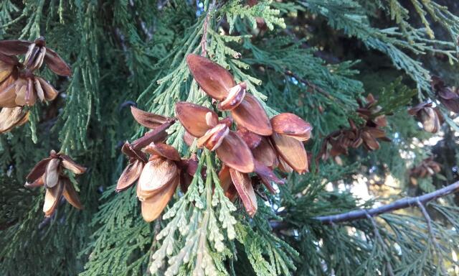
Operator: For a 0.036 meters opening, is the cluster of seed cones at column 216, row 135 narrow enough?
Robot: No
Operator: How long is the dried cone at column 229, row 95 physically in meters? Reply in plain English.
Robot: About 0.038 meters.
